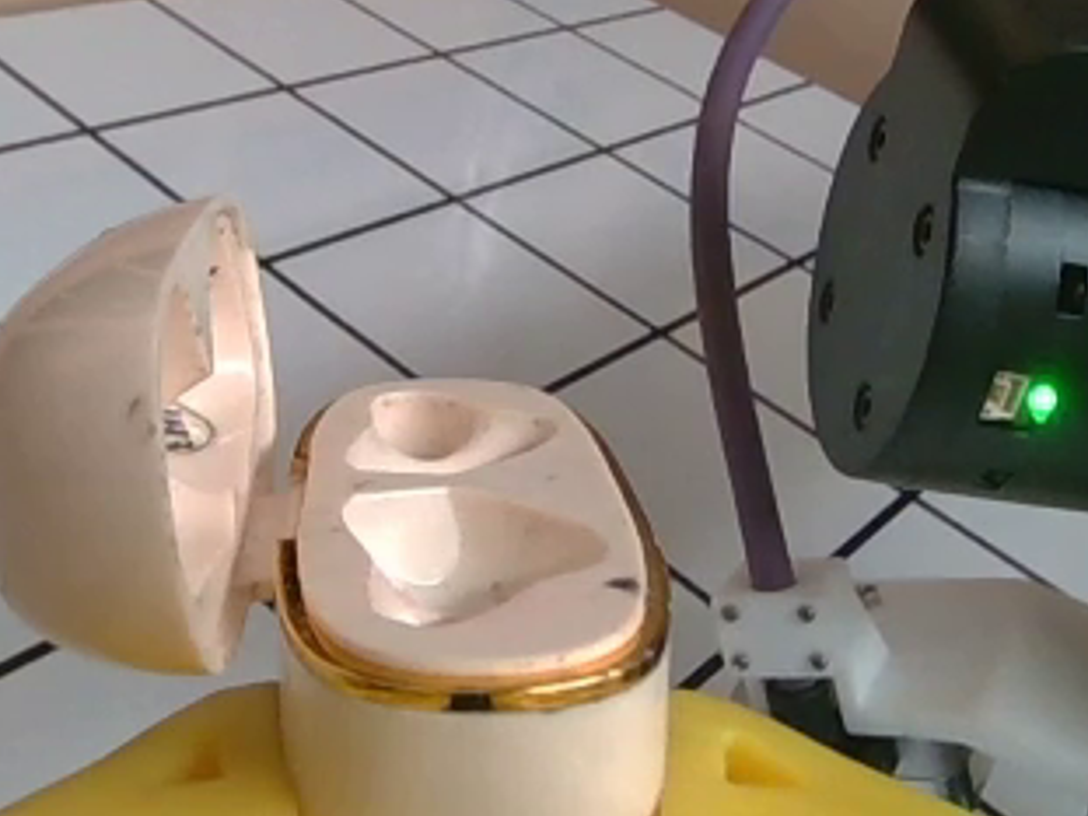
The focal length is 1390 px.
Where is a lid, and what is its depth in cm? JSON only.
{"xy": [117, 425], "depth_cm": 7.4}
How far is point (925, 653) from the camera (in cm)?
24.2
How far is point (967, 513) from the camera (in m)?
0.437
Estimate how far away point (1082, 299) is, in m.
0.161
